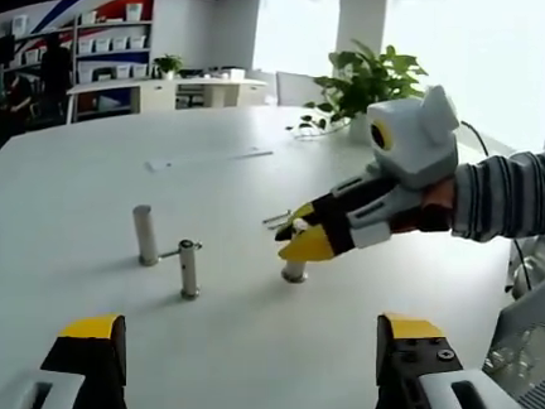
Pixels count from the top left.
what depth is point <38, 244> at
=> 0.24m.
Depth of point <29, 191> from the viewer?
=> 0.33m.
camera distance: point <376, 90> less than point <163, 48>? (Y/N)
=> Y.
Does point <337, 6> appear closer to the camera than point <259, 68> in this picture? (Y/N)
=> Y.
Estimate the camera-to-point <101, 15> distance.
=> 3.34m.
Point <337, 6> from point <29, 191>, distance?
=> 3.70m.
